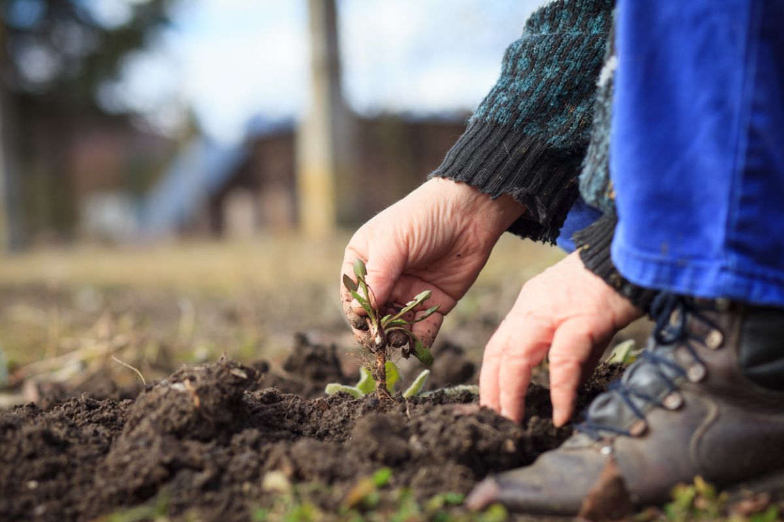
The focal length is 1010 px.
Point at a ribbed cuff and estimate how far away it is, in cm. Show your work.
Location: (517, 173)
Endpoints: (457, 141), (570, 205)
Size in the image = √((570 - 457)² + (205 - 141)²) = 130 px
Actual size ≈ 9.1 cm
Depth = focal length · actual size / size in the image = 1010 · 9.1 / 130 = 70.7 cm
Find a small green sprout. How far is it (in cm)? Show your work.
Location: (388, 325)
Endpoints: (360, 259), (388, 395)
Size in the image = √((388 - 360)² + (395 - 259)²) = 139 px
Actual size ≈ 9.2 cm
Depth = focal length · actual size / size in the image = 1010 · 9.2 / 139 = 66.8 cm
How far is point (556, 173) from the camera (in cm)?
72.3
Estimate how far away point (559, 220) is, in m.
0.753
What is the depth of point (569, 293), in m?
0.590
